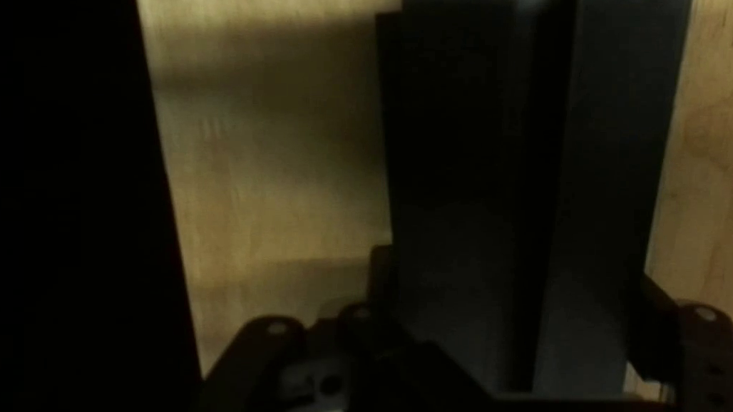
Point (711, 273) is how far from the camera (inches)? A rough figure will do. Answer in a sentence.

The depth of point (711, 273) is 6 inches.

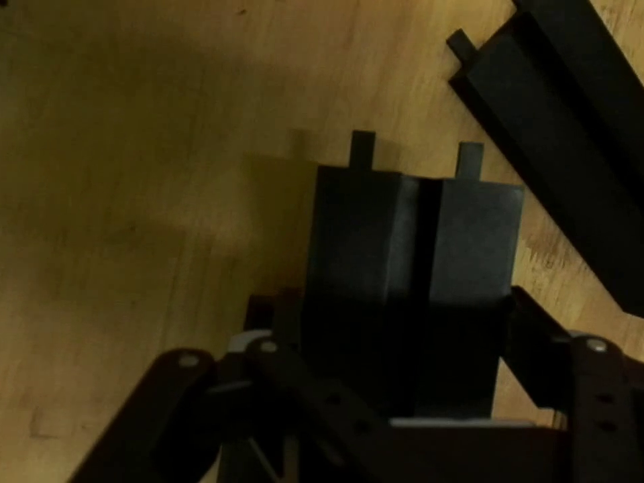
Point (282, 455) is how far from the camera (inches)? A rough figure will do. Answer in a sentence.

The depth of point (282, 455) is 4 inches.

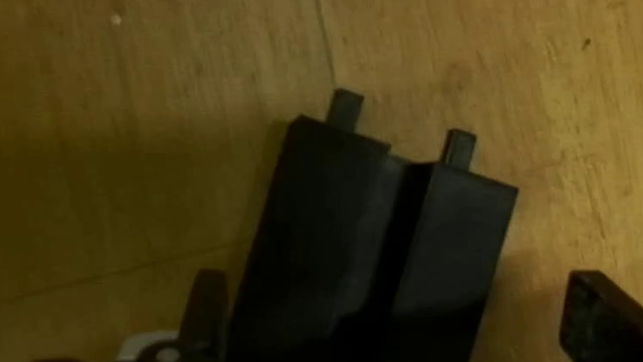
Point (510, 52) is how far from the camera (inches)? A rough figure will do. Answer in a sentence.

The depth of point (510, 52) is 8 inches.

